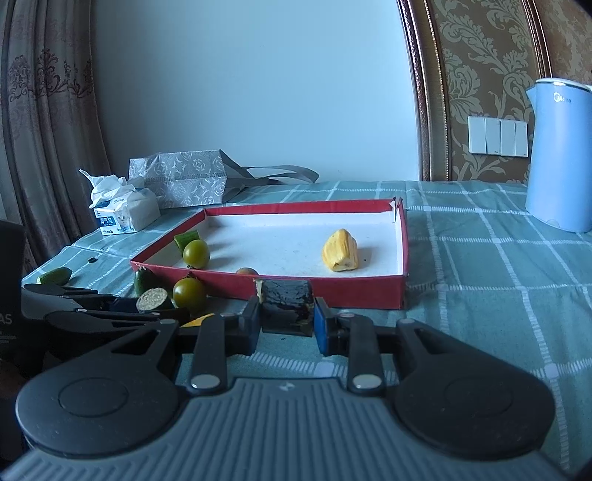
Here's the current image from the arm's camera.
**Question:** Is the checked tablecloth near (481, 281) in excess of 10 centimeters from the lens?
**Answer:** yes

**Question:** the spot at pixel (261, 164) further than 100 centimeters from cam
**Answer:** no

**Question:** the spot at pixel (74, 138) vs the spot at pixel (304, 24), which is further away
**Answer:** spot at pixel (74, 138)

